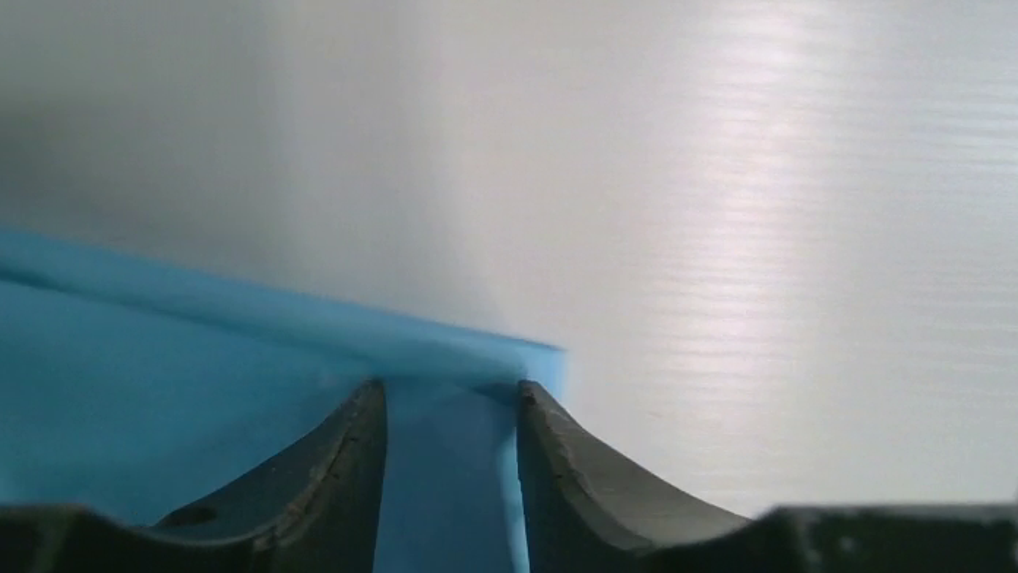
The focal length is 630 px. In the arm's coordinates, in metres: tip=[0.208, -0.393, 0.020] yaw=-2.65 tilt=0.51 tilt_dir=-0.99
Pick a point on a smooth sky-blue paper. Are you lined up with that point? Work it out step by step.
Smooth sky-blue paper: at (63, 373)
Where the gripper would land: (449, 392)
Offset right in the picture ≈ -0.088 m
Offset up in the picture ≈ 0.007 m
Picture right, in the arm's axes = (cos(yaw), sin(yaw)) = (cos(-2.65), sin(-2.65)) = (-0.882, -0.472)
Picture up, in the arm's axes = (-sin(yaw), cos(yaw)) = (0.472, -0.882)
Move = offset right × picture right + offset up × picture up = -0.088 × (-0.882, -0.472) + 0.007 × (0.472, -0.882) = (0.081, 0.035) m
Target = tip + move = (0.208, -0.393) + (0.081, 0.035) = (0.289, -0.358) m
Length of the move = √(0.081² + 0.035²) = 0.088 m
Lined up (within 0.02 m)? 0.088 ≥ 0.02, so no
